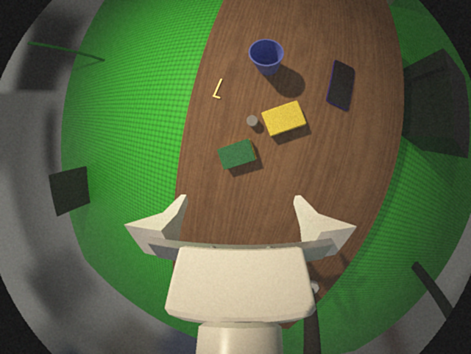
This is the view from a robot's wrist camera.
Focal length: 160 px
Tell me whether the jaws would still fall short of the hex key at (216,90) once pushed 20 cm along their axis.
Yes
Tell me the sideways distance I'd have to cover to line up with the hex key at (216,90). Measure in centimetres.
Left by 6.6 cm
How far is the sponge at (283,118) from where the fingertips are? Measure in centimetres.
28.5 cm
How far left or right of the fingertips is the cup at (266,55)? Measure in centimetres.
Right by 7.0 cm
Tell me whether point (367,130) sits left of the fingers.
No
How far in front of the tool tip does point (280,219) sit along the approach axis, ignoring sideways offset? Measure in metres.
0.193 m
